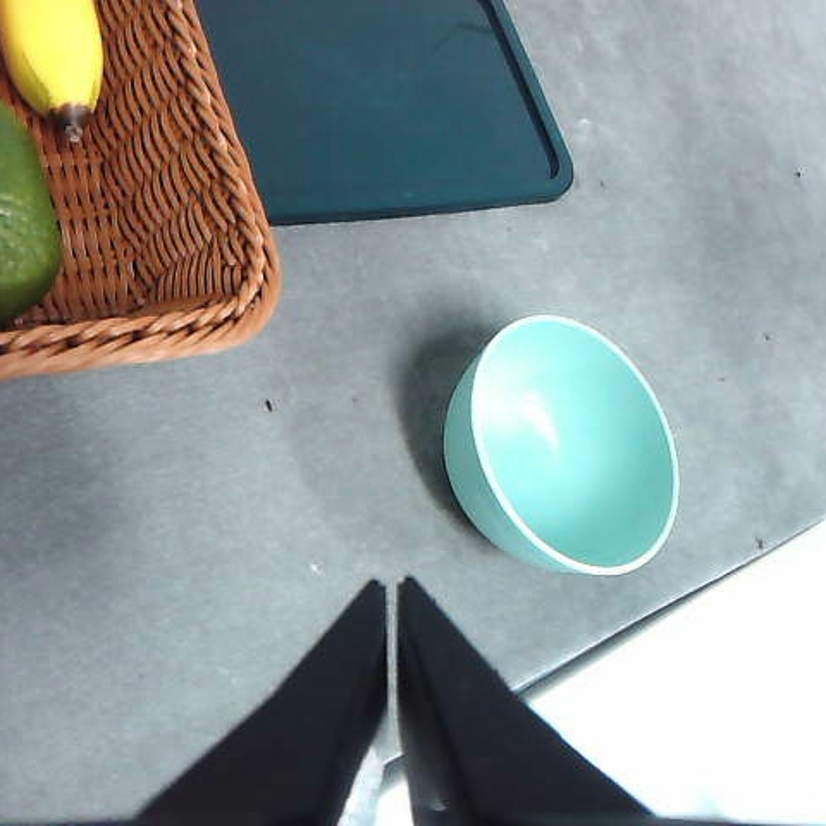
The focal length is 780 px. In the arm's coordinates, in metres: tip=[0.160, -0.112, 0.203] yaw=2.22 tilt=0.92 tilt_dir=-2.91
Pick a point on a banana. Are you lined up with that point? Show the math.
Banana: pixel (54, 50)
Spot straight below the gripper: (141, 711)
Error right in the picture ~ -0.075 m
Error up in the picture ~ 0.220 m
Picture right, in the arm's axes = (cos(yaw), sin(yaw)) = (cos(2.22), sin(2.22)) = (-0.605, 0.797)
Picture up, in the arm's axes = (-sin(yaw), cos(yaw)) = (-0.797, -0.605)
Move = error right * picture right + error up * picture up = -0.075 * (-0.605, 0.797) + 0.220 * (-0.797, -0.605) = (-0.130, -0.193) m
New position = tip + move = (0.160, -0.112) + (-0.130, -0.193) = (0.030, -0.305) m
Distance to move = sqrt((-0.130)**2 + (-0.193)**2) = 0.233 m
Lined up (within 0.02 m)? 0.233 >= 0.02, so no
